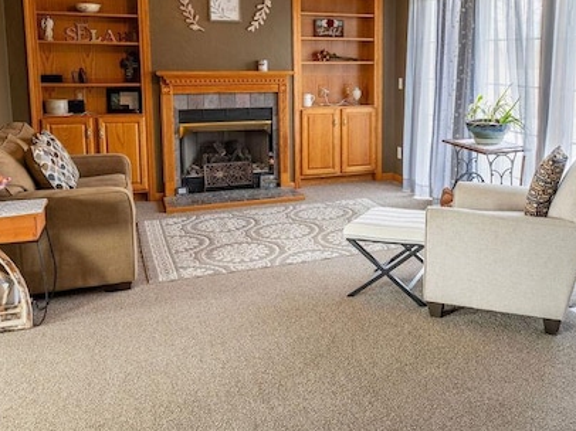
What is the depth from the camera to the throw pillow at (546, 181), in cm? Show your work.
Opposite edges: (560, 147), (532, 216)
Real size across the line of sight ≈ 39.6 cm
Size in the image = √((560 − 532)² + (216 − 147)²) = 74 px
Focal length ≈ 590 px
Distance = focal length × real size ÷ size in the image = 590 × 39.6 ÷ 74 = 315.7 cm
